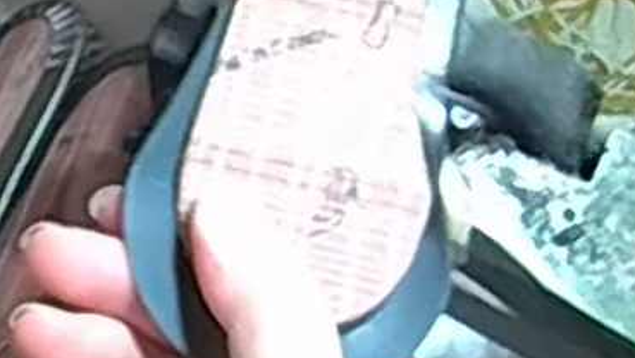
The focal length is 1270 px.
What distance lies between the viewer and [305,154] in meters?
0.276

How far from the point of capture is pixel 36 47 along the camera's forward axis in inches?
17.57

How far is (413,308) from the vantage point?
272 millimetres

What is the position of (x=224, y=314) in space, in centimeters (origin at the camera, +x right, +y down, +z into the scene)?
(-1.8, 2.7, 25.3)

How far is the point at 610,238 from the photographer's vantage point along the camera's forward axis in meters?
0.288

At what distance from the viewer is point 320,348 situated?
0.843 feet

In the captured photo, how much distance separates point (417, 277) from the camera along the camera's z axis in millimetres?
273

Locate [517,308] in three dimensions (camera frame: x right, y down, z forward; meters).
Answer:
(0.046, 0.030, 0.298)

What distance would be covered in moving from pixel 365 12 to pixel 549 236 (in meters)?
0.065

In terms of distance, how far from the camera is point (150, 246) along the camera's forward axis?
266 millimetres

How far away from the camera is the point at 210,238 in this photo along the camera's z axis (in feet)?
0.858

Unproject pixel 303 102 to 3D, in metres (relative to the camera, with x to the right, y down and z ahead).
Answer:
(-0.003, -0.017, 0.280)

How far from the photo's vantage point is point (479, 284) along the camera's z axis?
0.981 feet
